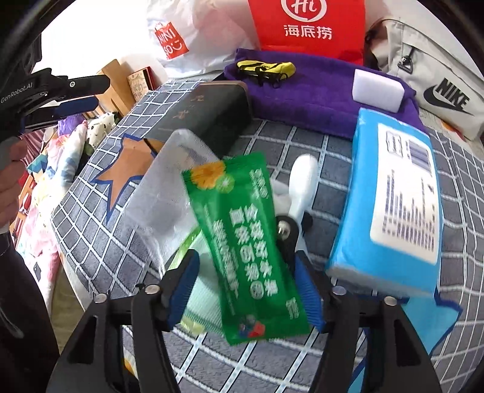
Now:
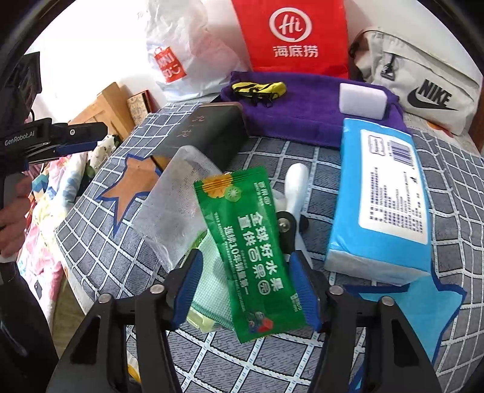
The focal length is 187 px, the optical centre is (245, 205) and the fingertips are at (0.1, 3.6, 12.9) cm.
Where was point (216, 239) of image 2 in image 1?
[206, 234]
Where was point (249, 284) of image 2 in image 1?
[240, 286]
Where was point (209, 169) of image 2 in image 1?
[205, 155]
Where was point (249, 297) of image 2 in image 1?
[239, 300]
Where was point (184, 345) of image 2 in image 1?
[176, 341]
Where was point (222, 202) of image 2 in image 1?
[212, 194]
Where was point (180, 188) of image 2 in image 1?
[173, 175]
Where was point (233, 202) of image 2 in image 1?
[225, 194]
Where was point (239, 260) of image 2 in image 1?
[229, 258]
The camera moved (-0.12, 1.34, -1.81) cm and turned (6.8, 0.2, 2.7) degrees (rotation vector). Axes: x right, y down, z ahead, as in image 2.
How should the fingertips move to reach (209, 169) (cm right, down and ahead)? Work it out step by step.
Same point in image 1: (205, 155)
Lens distortion: small
Without the rotation = (205, 155) rotated by (-6.8, -0.2, -2.7) degrees = (204, 180)
Parallax in y = 180 - 169 = 11 px
Pixels from centre = 180 - 205 = -25 px
Depth = (focal length * move down - pixels from centre * move ahead) / parallax = (187 * 1.34 - (-25) * (-1.81)) / 11 = (250.58 - 45.25) / 11 = 205.33 / 11 = 18.7 cm
Right of the camera ≈ -3.8 cm
Down from the camera ≈ -3.8 cm
From the fingertips = (right, down, depth) - fingertips = (-3.8, -3.8, 18.7) - (0.1, 3.6, 12.9) = (-3.9, -7.4, 5.8) cm
Between the fingers? no
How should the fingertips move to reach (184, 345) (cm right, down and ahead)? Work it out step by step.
Same point in image 1: (176, 341)
Lens distortion: too large to triangulate
Depth ≈ 13.5 cm
Right of the camera ≈ -5.9 cm
Down from the camera ≈ 13.4 cm
From the fingertips = (right, down, depth) - fingertips = (-5.9, 13.4, 13.5) - (0.1, 3.6, 12.9) = (-6.0, 9.8, 0.6) cm
Between the fingers? no
